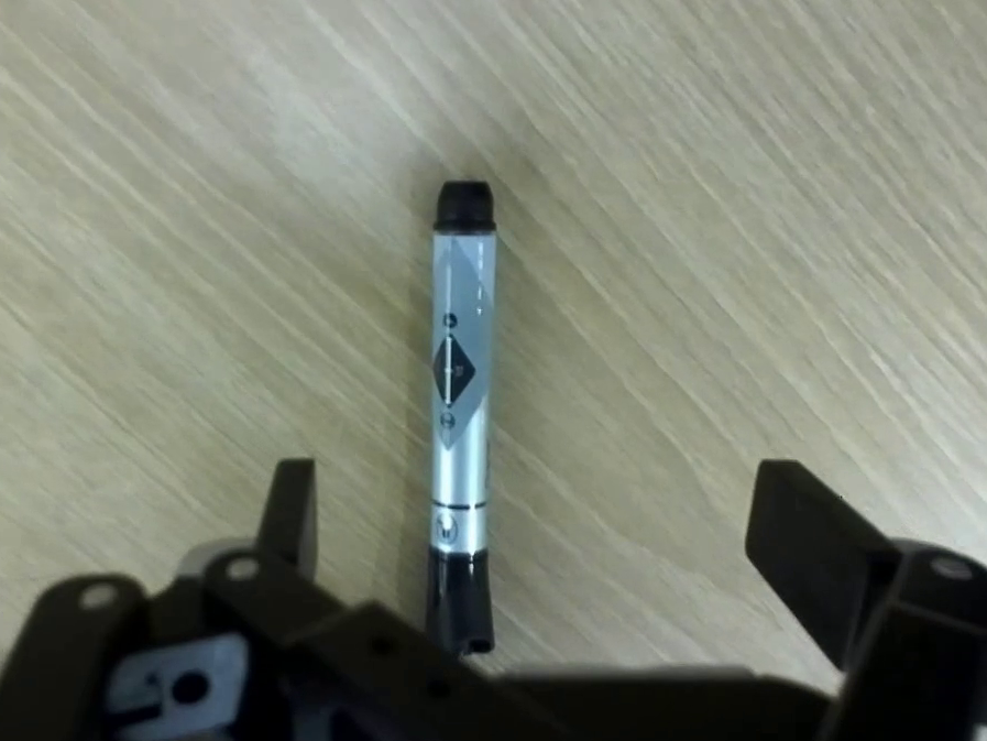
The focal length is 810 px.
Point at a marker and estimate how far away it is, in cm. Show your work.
Position in the image: (463, 240)
Endpoints: (431, 418), (487, 418)
Apparent size = 487 - 431 = 56 px
True size: about 1.5 cm
Distance from the camera = focal length * true size / apparent size = 810 * 1.5 / 56 = 21.7 cm
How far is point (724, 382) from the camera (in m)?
0.224
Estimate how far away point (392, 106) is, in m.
0.205
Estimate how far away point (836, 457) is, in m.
0.230
